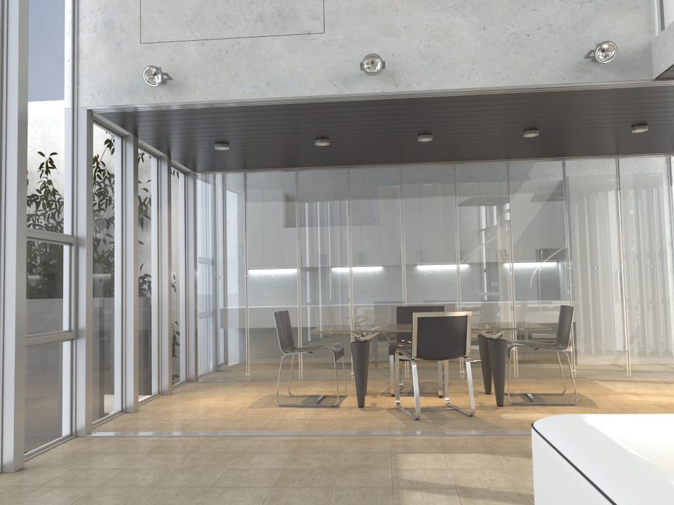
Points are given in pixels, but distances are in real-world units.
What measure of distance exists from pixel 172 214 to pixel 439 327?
3704mm

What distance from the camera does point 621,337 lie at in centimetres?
707

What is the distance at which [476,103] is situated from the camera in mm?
4988

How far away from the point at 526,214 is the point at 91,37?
5.16 m

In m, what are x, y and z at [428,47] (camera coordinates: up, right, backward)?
(1.64, 0.73, -4.66)

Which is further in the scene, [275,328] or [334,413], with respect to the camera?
[275,328]

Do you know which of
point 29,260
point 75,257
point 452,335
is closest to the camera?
point 29,260

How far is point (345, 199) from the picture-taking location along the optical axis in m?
7.39

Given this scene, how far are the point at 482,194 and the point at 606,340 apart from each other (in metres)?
2.31

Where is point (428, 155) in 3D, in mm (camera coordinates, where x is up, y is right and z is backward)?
(1150, 1088, -6915)

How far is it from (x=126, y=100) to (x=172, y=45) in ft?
1.98

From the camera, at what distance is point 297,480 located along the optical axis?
3.48 meters

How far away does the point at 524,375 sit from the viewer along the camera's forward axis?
23.4 feet

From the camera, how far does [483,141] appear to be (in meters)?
6.28

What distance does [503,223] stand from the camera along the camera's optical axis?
7.27m

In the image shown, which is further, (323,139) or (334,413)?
(323,139)

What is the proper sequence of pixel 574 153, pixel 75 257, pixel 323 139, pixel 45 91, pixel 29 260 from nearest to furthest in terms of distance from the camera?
pixel 29 260
pixel 45 91
pixel 75 257
pixel 323 139
pixel 574 153

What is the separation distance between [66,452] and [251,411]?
1.73m

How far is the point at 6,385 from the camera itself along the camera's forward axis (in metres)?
3.82

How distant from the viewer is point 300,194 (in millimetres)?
7495

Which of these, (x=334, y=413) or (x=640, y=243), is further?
(x=640, y=243)

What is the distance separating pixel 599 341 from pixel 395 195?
3.05 m

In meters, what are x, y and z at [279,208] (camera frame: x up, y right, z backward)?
(0.56, -0.74, -7.49)
